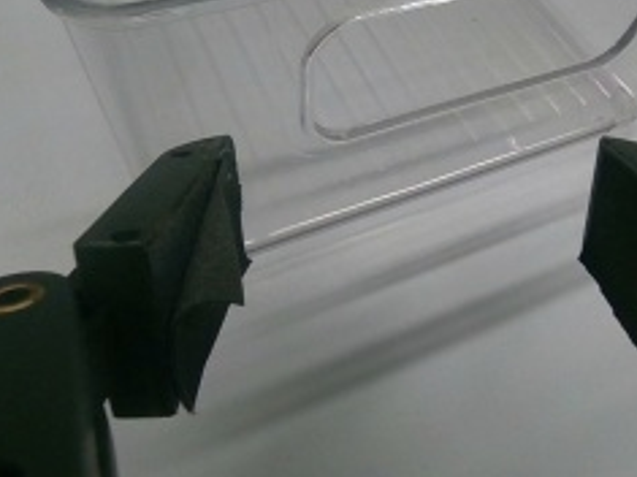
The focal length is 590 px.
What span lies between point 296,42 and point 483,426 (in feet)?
0.31

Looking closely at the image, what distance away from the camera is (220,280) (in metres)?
0.10

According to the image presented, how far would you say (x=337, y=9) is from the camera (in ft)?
0.31

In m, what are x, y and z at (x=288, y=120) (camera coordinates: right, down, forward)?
(-0.008, -0.035, 0.178)

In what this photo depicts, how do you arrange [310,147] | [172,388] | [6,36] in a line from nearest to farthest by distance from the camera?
[172,388] → [310,147] → [6,36]

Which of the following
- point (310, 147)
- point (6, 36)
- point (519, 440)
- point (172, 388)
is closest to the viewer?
point (172, 388)

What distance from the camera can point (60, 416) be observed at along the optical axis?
61 mm

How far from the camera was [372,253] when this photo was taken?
0.16 meters

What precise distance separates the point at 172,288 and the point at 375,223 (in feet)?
0.29

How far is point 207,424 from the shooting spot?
0.14 metres

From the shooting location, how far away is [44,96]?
0.18m

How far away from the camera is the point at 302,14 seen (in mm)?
95

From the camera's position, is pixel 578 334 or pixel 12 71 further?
pixel 12 71

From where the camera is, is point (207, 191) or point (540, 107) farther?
point (540, 107)

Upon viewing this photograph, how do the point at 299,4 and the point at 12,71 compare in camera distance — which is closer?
the point at 299,4

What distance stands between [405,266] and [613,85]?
10.3cm

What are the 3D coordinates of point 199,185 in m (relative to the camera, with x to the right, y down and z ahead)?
(-0.017, -0.008, 0.091)

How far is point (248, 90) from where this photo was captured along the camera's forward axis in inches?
4.21

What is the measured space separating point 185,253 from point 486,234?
0.10 m

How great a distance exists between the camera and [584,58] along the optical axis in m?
0.20

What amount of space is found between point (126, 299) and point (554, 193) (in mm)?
132

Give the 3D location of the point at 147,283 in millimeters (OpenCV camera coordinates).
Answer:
(-21, 6, 77)

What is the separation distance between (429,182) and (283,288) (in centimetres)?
5.3
